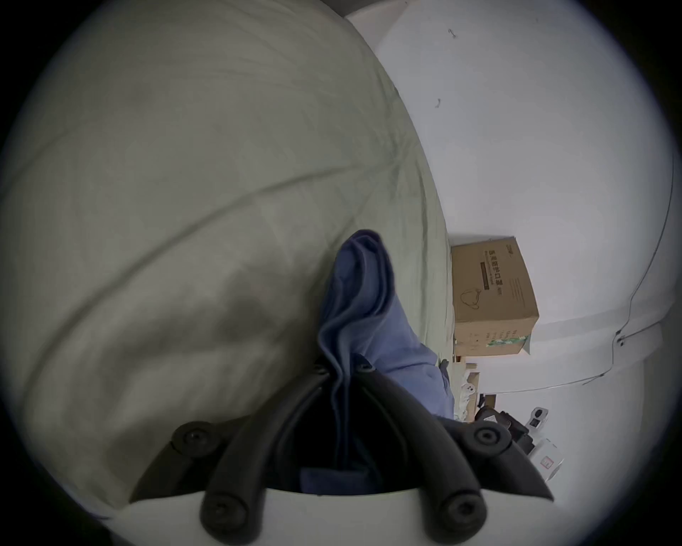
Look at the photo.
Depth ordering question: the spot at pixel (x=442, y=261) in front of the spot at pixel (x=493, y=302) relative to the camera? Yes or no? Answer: yes
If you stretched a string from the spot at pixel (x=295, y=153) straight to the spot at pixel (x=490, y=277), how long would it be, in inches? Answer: 49.5 in
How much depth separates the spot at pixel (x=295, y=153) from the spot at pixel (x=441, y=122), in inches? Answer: 24.4 in
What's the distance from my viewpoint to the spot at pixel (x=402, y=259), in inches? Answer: 9.7 in
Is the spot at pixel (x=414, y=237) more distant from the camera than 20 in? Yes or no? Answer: no
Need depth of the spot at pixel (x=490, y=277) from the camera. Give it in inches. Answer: 38.5 in
